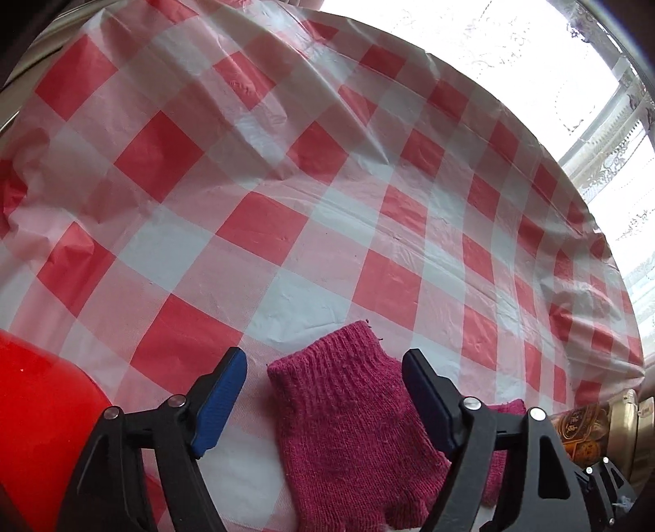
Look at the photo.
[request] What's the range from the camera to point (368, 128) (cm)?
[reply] 26 centimeters
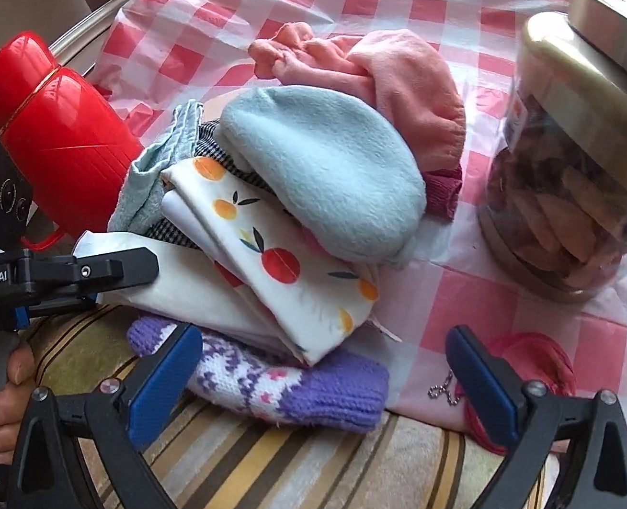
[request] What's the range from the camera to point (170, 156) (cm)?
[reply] 16 centimeters
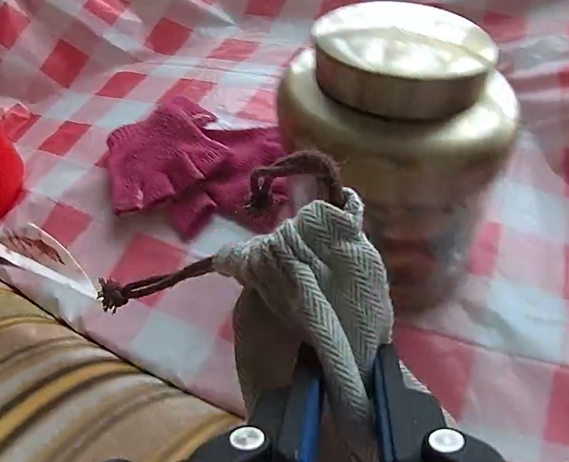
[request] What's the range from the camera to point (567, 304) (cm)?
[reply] 27 centimeters
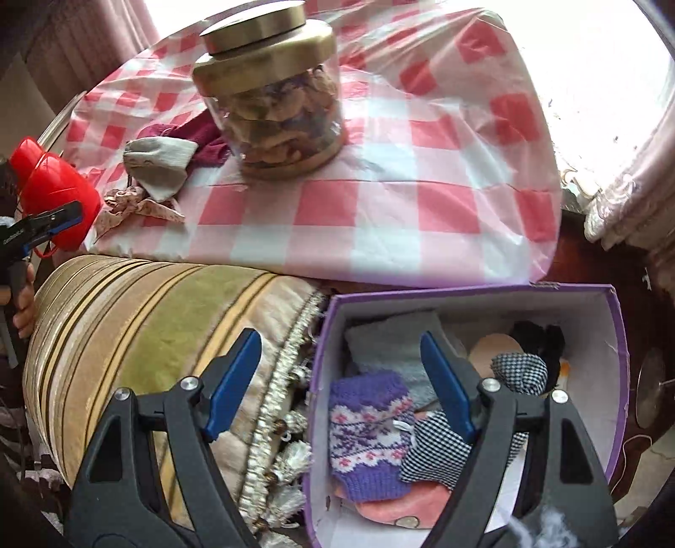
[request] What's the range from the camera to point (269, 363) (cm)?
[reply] 15 centimeters
